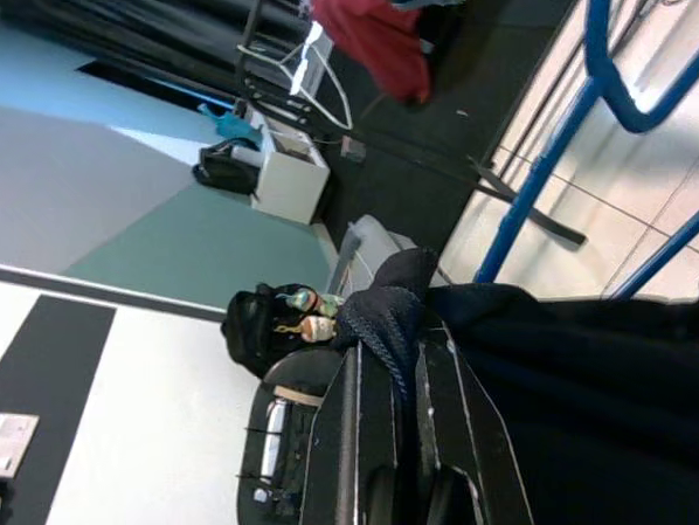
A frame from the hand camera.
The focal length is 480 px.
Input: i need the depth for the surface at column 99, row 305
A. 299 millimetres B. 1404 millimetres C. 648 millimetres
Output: B.
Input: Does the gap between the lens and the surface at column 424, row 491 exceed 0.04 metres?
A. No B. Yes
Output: B.
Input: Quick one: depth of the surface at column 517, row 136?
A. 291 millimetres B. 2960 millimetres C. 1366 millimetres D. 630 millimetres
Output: C.
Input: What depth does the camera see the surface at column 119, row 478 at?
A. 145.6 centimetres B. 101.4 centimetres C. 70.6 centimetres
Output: B.
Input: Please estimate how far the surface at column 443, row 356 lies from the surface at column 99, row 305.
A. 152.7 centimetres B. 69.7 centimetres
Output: A.
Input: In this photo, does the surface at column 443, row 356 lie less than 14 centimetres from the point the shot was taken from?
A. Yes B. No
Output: A.
